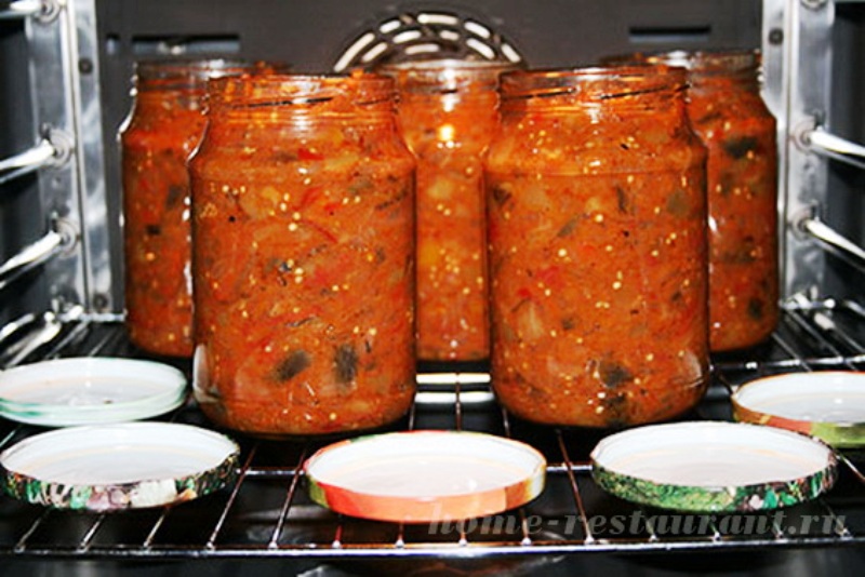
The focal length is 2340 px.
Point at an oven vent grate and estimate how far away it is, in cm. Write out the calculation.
Location: (426, 40)
Opposite edges: (340, 55), (506, 40)
Size in the image = √((506 - 340)² + (55 - 40)²) = 167 px
True size ≈ 9.1 cm
Depth = focal length · true size / size in the image = 2340 · 9.1 / 167 = 127.5 cm
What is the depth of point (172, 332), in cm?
119.6
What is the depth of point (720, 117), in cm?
117.1
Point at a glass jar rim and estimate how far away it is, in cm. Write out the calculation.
Location: (301, 90)
Opposite edges: (208, 92), (394, 88)
Size in the image = √((394 - 208)² + (92 - 88)²) = 186 px
True size ≈ 8.2 cm
Depth = focal length · true size / size in the image = 2340 · 8.2 / 186 = 103.2 cm
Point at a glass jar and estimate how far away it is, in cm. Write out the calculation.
Location: (598, 247)
Opposite edges: (595, 69), (601, 426)
Size in the image = √((601 - 595)² + (426 - 69)²) = 357 px
True size ≈ 15.9 cm
Depth = focal length · true size / size in the image = 2340 · 15.9 / 357 = 104.2 cm
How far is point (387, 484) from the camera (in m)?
0.945
